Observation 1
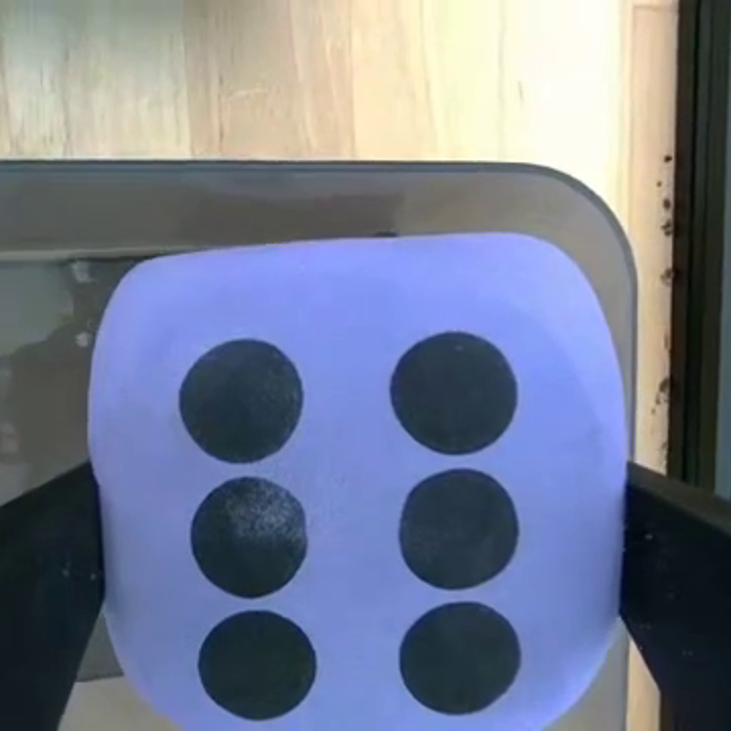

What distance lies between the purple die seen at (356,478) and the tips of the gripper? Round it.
Roughly 0.02 m
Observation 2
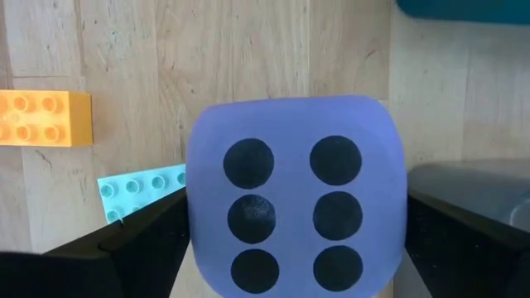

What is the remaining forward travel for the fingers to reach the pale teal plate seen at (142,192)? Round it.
Roughly 0.05 m
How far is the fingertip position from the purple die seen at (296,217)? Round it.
Roughly 0.02 m
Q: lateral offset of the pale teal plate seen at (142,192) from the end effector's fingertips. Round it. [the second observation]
0.09 m left
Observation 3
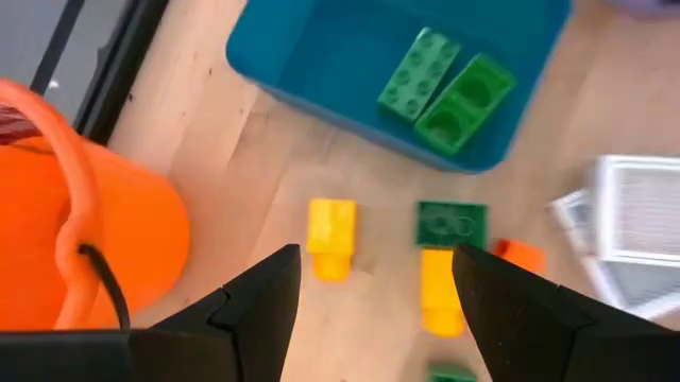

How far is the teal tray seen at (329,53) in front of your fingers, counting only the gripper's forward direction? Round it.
Roughly 0.20 m
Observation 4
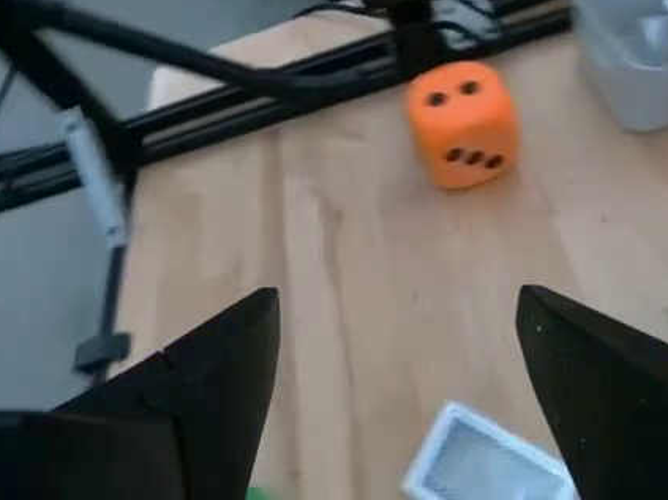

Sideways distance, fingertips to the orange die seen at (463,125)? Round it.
0.08 m right
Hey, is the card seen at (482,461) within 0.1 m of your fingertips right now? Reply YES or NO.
NO
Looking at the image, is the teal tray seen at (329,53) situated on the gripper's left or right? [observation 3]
Left
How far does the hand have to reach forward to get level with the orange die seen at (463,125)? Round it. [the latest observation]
Roughly 0.31 m
